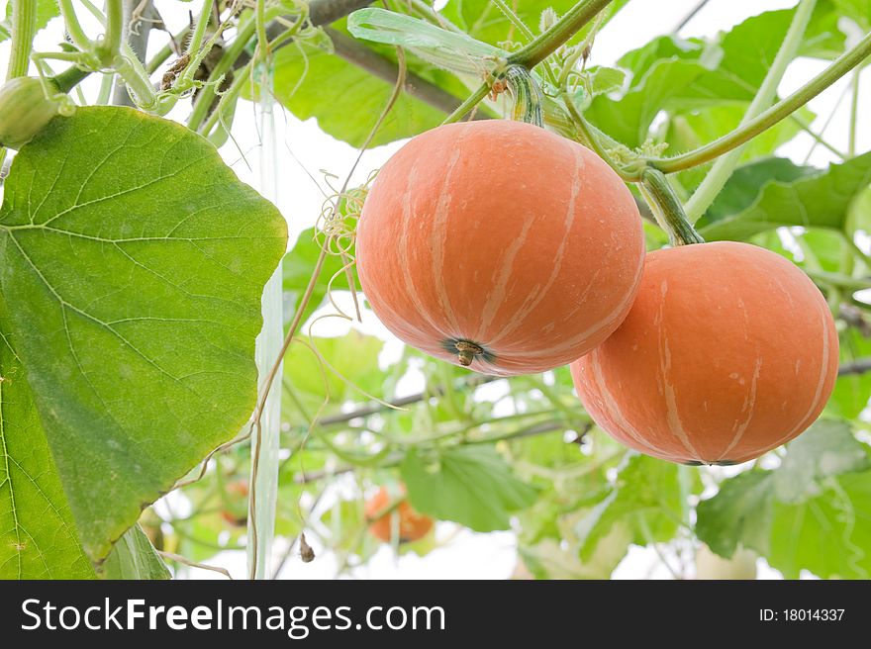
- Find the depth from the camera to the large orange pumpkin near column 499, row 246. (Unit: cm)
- about 79.2 cm
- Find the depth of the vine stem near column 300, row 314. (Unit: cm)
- about 92.3 cm
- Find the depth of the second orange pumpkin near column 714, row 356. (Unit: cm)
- about 84.8 cm
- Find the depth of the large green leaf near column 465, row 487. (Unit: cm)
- about 203.6 cm
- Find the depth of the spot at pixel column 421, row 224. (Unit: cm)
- about 80.7 cm
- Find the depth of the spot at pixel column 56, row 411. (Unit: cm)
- about 82.9 cm
